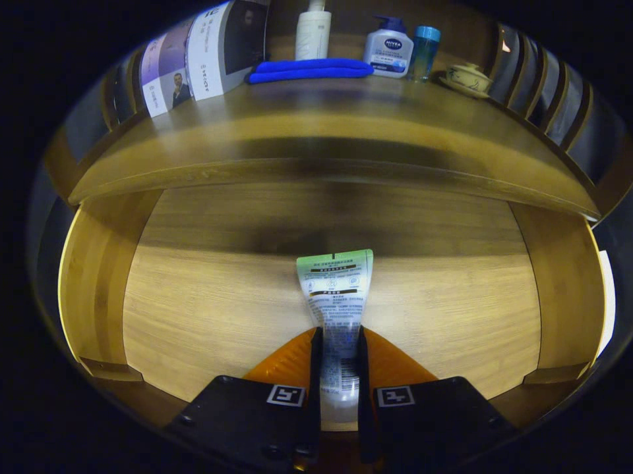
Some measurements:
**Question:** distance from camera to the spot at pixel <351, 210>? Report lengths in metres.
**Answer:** 0.212 m

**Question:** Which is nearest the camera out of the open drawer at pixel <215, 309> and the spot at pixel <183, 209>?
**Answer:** the open drawer at pixel <215, 309>

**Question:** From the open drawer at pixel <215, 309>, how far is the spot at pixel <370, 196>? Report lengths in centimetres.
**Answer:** 19.9 cm

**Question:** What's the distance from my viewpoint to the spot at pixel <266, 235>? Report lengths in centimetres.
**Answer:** 20.2 cm

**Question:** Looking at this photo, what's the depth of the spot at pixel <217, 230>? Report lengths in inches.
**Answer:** 8.2 in

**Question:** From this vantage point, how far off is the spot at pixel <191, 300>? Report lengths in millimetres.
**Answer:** 170 mm

